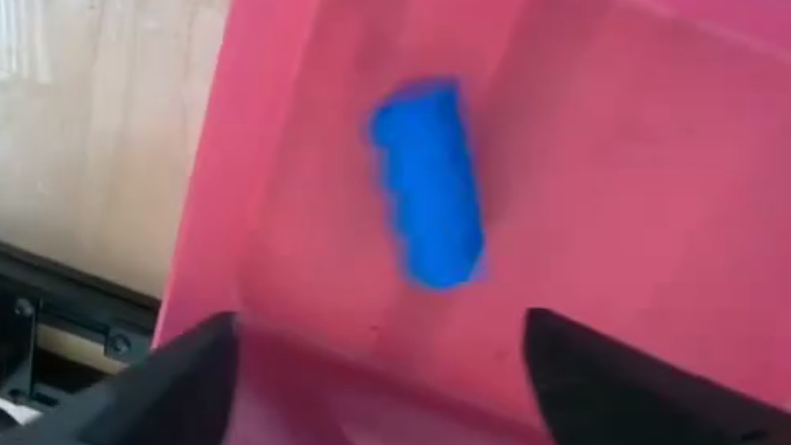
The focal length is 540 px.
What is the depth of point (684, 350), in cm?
22.0
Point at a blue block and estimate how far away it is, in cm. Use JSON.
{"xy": [430, 187], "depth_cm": 17.4}
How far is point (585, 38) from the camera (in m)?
0.178
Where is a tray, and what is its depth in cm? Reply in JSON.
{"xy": [625, 137], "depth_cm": 19.0}
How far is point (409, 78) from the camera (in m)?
0.191
